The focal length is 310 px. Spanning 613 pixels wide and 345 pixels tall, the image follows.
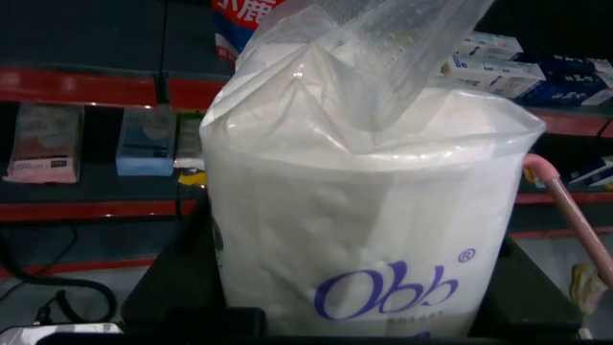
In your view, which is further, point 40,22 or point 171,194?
point 171,194

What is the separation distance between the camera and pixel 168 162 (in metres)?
0.740

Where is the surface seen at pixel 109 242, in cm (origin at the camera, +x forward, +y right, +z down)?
(100.8, -62.6, 22.5)

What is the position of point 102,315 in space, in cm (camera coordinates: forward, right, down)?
(99.1, -63.9, 45.1)

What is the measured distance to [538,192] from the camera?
3.542ft

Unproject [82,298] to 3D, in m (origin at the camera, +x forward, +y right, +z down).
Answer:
(0.993, -0.701, 0.397)

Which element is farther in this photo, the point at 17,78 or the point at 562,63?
the point at 562,63

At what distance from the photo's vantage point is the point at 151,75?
390 millimetres

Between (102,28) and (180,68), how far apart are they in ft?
0.364

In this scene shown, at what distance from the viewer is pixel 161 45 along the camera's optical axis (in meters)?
0.410

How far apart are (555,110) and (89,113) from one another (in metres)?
1.000

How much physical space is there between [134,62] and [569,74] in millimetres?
735

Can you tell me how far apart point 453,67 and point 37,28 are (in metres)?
0.552

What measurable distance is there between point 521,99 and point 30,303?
1375 mm

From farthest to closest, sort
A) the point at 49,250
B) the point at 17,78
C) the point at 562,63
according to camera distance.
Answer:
the point at 49,250, the point at 562,63, the point at 17,78

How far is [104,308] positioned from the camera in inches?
39.54

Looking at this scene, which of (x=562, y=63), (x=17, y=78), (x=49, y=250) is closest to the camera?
(x=17, y=78)

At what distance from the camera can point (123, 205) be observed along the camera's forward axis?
28.60 inches

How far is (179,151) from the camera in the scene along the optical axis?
2.485 feet

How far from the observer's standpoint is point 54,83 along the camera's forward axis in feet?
1.219

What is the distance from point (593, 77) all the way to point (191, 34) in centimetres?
73.5

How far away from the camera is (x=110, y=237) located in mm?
1013
